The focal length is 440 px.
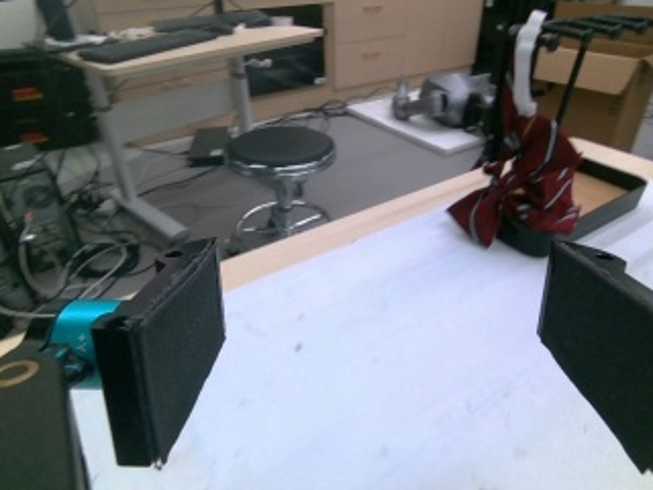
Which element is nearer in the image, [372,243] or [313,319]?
[313,319]

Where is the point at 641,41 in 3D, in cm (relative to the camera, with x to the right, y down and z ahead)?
(127.9, -82.4, 174.1)

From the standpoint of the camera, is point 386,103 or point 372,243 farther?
point 386,103

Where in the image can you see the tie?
(525,184)

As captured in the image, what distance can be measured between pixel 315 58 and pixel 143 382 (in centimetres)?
291.7

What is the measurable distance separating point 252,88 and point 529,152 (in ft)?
8.100

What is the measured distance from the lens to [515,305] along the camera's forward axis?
0.361 m

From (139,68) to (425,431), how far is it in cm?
122.5

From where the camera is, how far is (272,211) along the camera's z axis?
153.9 centimetres

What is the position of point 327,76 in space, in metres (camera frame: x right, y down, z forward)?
(0.009, -1.060, 2.774)

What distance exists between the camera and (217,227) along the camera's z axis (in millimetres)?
1641

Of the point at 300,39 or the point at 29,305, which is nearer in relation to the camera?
the point at 29,305

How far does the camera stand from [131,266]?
145.7 cm

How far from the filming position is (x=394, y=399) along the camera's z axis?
29.0cm

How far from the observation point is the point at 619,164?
2.062 feet

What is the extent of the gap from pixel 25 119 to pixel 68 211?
1155 millimetres

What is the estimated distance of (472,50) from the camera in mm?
3161

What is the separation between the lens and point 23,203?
1322mm
